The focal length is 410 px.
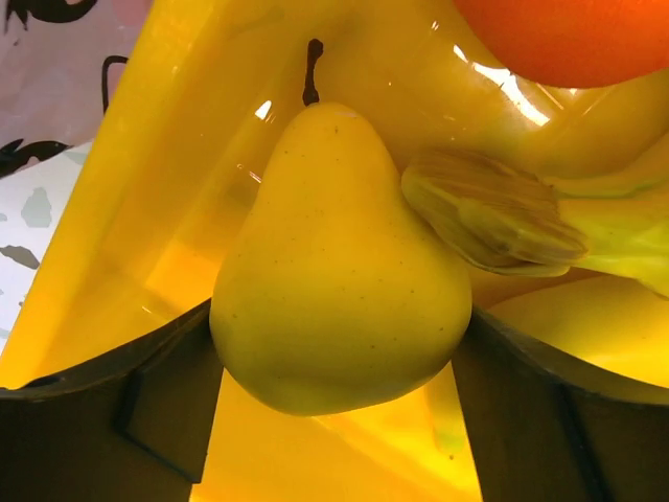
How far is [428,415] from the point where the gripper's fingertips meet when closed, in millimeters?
86

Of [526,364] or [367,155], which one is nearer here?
[526,364]

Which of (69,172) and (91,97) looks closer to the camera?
(91,97)

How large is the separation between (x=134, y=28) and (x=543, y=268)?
11.7 centimetres

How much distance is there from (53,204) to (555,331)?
0.650 feet

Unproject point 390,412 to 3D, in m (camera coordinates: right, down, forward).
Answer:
(0.023, 0.075, 0.199)

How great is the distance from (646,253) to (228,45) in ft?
0.367

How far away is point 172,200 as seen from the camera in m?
0.138

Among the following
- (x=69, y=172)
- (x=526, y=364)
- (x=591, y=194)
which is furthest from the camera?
(x=69, y=172)

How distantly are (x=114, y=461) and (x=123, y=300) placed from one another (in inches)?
4.62

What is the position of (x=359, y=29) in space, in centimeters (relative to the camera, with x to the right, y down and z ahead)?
(0.5, -6.9, 12.4)

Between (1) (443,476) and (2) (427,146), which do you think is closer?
(2) (427,146)

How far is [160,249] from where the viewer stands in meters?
0.167

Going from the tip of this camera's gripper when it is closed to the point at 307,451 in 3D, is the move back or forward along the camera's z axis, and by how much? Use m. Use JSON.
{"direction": "forward", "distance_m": 0.045}

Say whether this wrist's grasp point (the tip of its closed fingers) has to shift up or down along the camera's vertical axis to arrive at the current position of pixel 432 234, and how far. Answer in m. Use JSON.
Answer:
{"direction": "up", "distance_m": 0.024}

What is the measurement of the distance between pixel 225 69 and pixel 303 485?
0.557 feet

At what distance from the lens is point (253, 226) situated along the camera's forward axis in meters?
0.109

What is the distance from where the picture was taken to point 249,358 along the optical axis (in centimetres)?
10.1

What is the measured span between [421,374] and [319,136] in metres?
0.068

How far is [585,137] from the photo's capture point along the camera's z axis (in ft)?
0.425

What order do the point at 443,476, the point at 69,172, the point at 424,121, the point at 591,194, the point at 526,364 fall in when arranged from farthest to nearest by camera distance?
the point at 443,476, the point at 69,172, the point at 424,121, the point at 591,194, the point at 526,364

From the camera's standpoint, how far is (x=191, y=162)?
12.8 centimetres

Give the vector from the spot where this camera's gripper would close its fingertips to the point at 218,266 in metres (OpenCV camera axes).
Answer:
(-0.051, -0.014, 0.023)

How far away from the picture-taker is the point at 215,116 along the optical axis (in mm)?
116

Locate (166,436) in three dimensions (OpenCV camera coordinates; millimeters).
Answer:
(-36, 37, 84)

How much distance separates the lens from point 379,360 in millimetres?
98

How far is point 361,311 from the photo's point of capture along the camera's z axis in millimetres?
97
